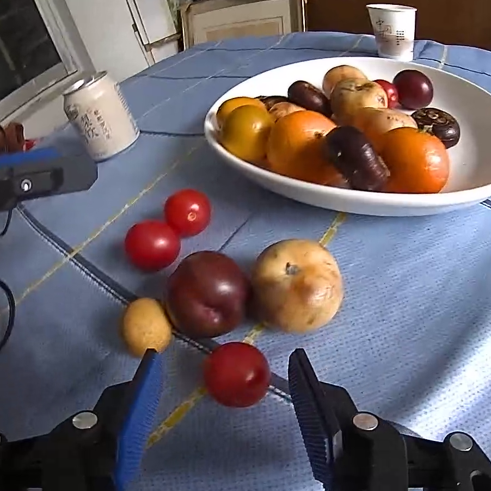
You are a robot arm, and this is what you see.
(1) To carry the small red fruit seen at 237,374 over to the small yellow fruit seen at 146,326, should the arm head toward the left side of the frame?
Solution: yes
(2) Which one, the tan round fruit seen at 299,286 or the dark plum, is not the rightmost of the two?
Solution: the dark plum
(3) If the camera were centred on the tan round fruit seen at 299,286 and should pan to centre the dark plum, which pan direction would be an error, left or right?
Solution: right
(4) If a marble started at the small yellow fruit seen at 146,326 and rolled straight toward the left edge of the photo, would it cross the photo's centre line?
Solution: no
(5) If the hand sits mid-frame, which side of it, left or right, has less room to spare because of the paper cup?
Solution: right
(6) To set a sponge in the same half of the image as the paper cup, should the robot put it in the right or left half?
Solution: right
